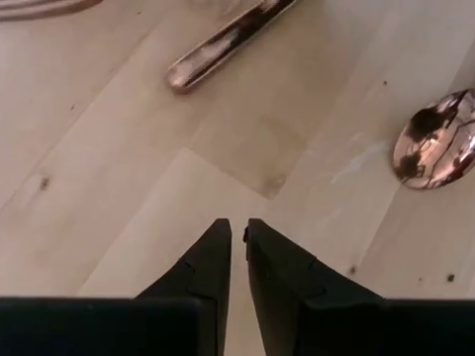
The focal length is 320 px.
tool-frame up/down offset to the copper spoon near (207, 55) = up by 5.9 cm
end effector approach offset of the copper spoon near (207, 55) = 6.9 cm
depth of the fork near (23, 14) = 15.2 cm
the fork near (23, 14) alignment move from the tool axis = left by 10.1 cm, up by 7.9 cm
the copper spoon near (207, 55) left/right of gripper = left
